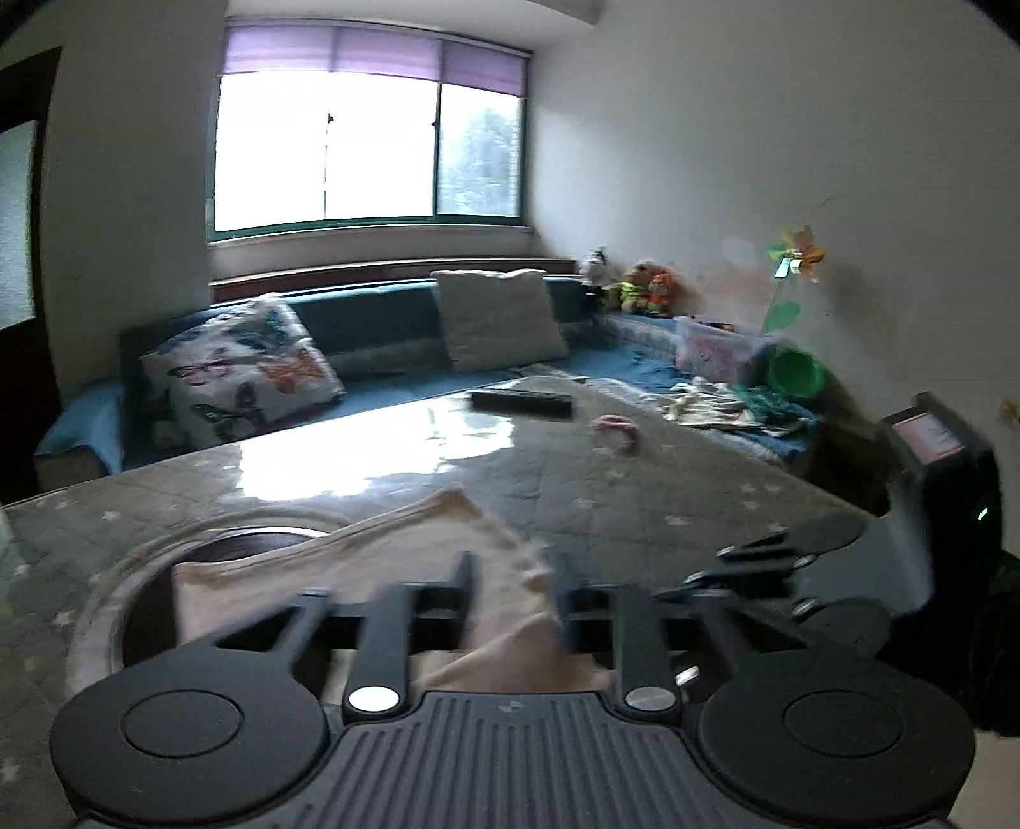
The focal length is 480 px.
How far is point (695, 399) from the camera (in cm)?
164.3
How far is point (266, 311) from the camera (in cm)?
152.9
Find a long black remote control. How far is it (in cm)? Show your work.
Location: (504, 401)
Edges: (470, 397), (572, 407)
Span in the image = √((572 − 470)² + (407 − 397)²) = 102 px
True span ≈ 15.7 cm
Depth = focal length × true span ÷ span in the image = 480 × 15.7 ÷ 102 = 73.9 cm
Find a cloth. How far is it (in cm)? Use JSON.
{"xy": [454, 525], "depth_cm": 43.0}
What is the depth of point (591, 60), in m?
2.123
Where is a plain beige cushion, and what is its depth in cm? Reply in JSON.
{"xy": [497, 321], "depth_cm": 210.5}
